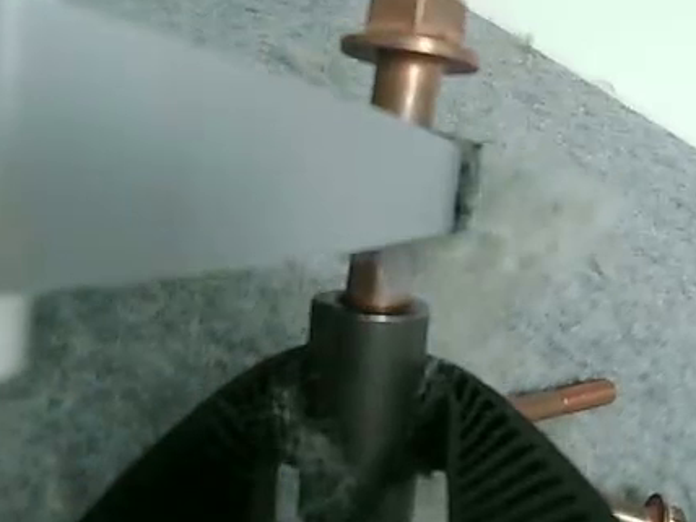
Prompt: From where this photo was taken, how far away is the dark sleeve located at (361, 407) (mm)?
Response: Approx. 112 millimetres.

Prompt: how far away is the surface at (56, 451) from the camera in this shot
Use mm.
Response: Approx. 212 millimetres.

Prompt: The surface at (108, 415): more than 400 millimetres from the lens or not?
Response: No.

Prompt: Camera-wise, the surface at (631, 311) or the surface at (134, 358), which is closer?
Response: The surface at (134, 358).

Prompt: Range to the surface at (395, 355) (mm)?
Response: Approx. 113 millimetres.

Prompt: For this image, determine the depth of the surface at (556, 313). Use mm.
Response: Approx. 302 millimetres.

